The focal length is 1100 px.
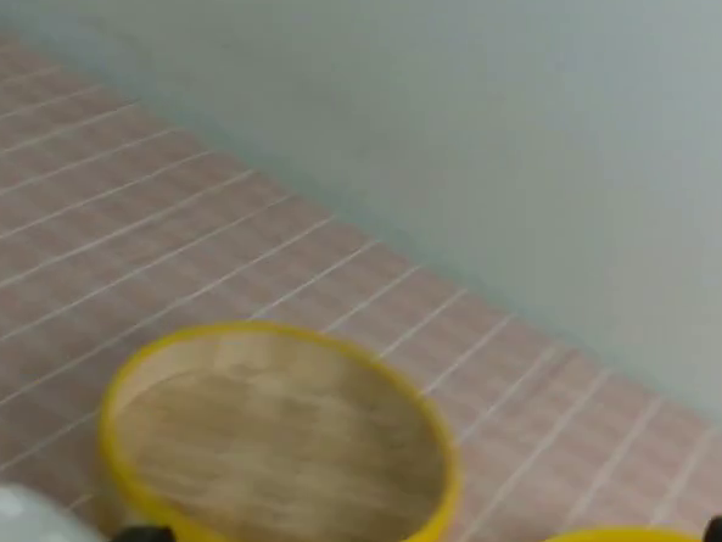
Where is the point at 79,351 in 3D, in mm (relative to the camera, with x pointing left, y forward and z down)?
(207, 820, 60)

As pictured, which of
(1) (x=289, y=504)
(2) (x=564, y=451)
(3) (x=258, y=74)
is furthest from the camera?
(3) (x=258, y=74)

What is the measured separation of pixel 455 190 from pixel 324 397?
269 mm

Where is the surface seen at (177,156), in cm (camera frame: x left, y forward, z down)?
(18.0, 109.5, -11.2)

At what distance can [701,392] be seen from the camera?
0.903 metres

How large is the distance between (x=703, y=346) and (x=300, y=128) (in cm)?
42.1

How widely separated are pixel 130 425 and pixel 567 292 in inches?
15.87

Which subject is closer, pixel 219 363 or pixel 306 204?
pixel 219 363

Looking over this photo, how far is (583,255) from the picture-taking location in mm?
920

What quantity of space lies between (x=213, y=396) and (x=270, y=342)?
0.057 m

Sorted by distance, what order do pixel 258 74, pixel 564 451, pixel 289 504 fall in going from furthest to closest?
pixel 258 74
pixel 564 451
pixel 289 504

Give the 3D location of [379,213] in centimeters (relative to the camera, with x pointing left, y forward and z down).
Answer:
(-1.7, 103.3, -5.3)

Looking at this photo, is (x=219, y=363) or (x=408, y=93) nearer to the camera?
(x=219, y=363)

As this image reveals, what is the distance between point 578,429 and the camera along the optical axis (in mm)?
871

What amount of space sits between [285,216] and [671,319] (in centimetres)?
36.9

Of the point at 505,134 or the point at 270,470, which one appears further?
the point at 505,134

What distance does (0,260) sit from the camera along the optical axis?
0.893 metres

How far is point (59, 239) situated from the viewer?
933 millimetres

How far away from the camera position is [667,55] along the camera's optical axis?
32.17 inches

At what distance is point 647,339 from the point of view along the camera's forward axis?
36.04 inches

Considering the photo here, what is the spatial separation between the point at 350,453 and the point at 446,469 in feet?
0.240

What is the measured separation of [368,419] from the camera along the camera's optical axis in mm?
775

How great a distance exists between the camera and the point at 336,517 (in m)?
0.698
